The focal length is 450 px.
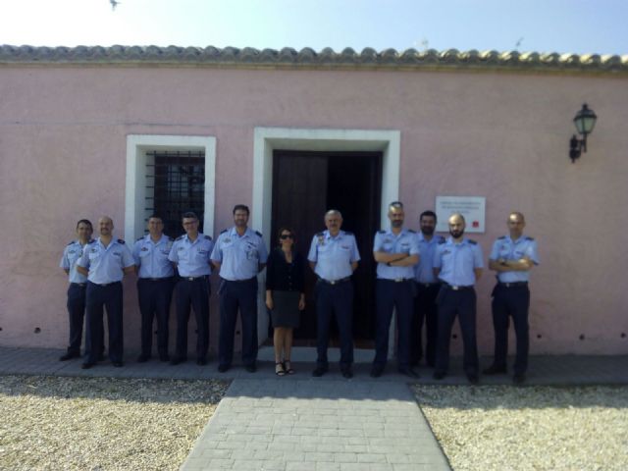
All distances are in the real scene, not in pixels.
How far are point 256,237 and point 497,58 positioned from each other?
3725 millimetres

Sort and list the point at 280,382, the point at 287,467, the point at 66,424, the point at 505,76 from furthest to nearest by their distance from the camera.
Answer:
1. the point at 505,76
2. the point at 280,382
3. the point at 66,424
4. the point at 287,467

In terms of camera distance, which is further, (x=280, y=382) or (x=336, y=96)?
(x=336, y=96)

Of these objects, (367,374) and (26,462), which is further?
(367,374)

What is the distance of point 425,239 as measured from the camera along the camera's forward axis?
17.7ft

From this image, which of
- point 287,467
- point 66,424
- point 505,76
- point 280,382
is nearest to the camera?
point 287,467

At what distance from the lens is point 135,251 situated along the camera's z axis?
554 cm

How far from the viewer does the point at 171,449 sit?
139 inches

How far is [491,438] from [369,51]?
4.47 metres

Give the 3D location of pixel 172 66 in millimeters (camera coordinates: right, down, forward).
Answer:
(-1837, -2193, 5844)

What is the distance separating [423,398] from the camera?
454 cm

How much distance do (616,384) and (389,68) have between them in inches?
177

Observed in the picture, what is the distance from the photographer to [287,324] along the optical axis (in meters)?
5.04

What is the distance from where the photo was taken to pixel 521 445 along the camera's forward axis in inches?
143

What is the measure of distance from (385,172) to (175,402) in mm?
3777

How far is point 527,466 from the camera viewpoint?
3.33 meters

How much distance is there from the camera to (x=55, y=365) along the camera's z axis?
535 cm

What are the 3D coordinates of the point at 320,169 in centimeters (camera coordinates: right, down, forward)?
(9, -96, 655)

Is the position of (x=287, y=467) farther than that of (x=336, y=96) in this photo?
No

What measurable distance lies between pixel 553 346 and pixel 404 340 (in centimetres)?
224

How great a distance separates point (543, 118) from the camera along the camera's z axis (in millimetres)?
5785

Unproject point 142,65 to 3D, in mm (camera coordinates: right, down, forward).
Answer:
(-2226, -2213, 5863)

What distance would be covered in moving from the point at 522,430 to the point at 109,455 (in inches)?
133
